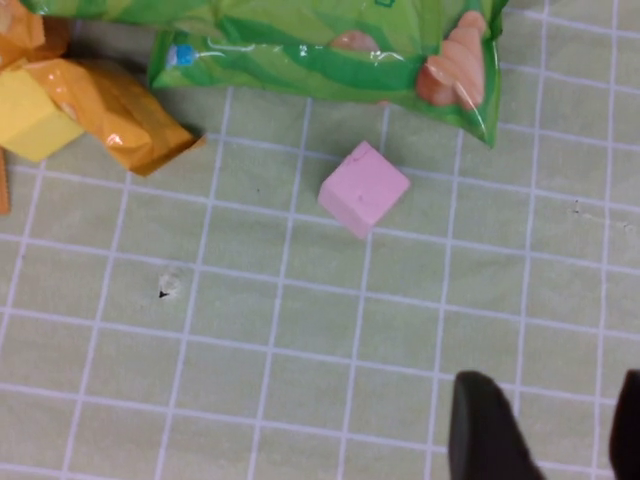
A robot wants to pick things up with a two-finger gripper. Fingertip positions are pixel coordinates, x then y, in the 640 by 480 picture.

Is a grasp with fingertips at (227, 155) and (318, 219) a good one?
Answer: No

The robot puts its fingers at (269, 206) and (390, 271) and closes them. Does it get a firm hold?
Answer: No

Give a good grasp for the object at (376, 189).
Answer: [[322, 163], [396, 230]]

